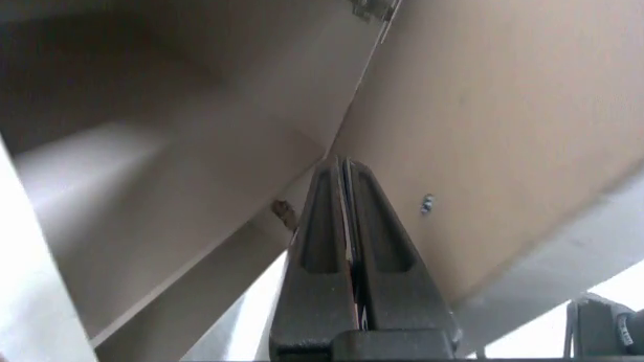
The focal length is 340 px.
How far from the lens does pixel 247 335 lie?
0.706 metres

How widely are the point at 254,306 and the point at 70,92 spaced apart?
52.2 cm

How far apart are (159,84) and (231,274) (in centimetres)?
34.6

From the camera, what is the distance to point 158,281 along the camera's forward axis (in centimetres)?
30.9

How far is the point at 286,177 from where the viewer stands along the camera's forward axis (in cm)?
46.7

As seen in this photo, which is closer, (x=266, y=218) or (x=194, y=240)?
(x=194, y=240)

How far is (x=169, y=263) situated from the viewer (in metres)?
0.327

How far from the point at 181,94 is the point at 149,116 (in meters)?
0.076

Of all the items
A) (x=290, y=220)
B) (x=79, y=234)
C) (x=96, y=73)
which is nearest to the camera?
(x=79, y=234)

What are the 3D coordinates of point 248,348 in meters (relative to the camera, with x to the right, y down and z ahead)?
(-0.152, 0.349, 0.696)

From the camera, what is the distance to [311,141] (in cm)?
54.2

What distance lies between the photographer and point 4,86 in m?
0.422

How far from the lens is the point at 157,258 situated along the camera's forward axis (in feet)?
1.070

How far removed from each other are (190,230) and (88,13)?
50.8 centimetres

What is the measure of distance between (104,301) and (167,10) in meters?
0.495

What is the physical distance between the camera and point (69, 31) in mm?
548

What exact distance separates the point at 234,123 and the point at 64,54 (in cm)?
27.3

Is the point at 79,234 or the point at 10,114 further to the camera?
the point at 10,114

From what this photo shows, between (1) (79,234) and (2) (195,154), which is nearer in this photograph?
(1) (79,234)

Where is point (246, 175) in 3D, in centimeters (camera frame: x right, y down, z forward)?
(-9.9, -0.8, 44.8)

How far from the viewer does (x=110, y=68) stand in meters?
0.515

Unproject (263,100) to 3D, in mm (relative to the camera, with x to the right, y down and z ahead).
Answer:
(-96, -131, 559)

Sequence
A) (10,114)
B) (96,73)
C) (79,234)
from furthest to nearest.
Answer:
(96,73) → (10,114) → (79,234)
